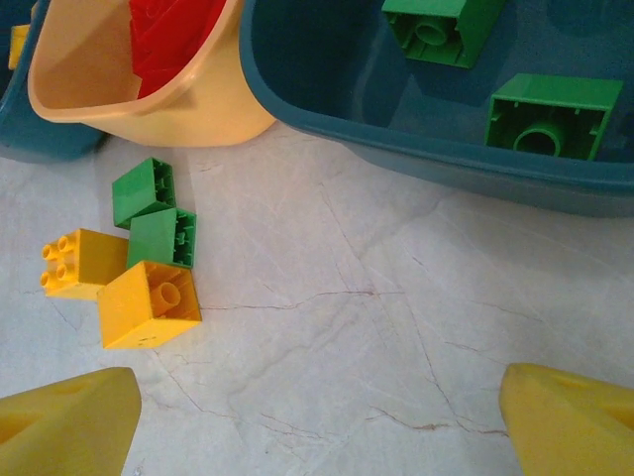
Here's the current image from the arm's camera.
the green brick at (142, 192) width (cm): 4.1
the orange bin at (82, 79) range from camera (cm): 23.9
the teal bin at (30, 139) z-depth (cm): 24.9
